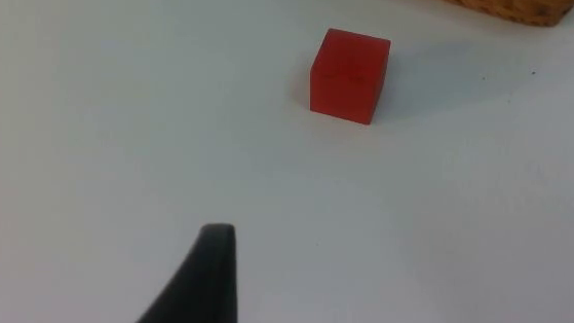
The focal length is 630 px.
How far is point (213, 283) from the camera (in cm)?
8.9
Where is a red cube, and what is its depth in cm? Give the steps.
Position in the image: (347, 73)
Edges: (337, 117), (357, 34)
Apparent size = sqrt((357 - 337)^2 + (117 - 34)^2) = 85 px
Actual size: about 6.7 cm
Distance = focal length * actual size / apparent size = 630 * 6.7 / 85 = 49.7 cm
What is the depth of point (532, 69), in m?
0.520
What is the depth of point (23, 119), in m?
0.518
